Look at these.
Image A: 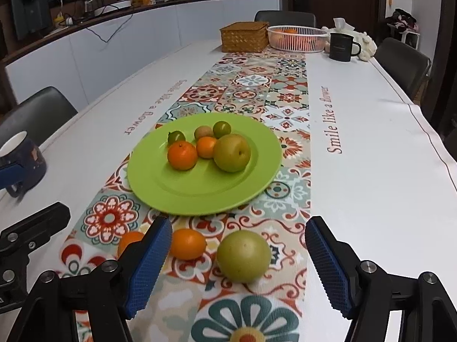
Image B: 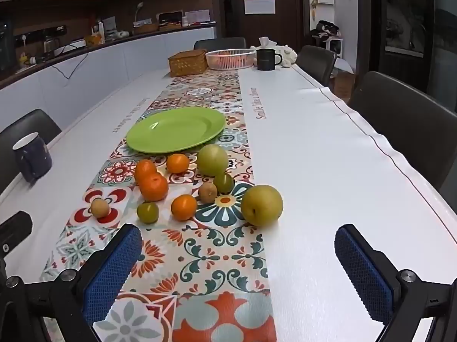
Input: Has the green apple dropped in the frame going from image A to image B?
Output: Yes
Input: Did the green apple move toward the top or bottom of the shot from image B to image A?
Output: Top
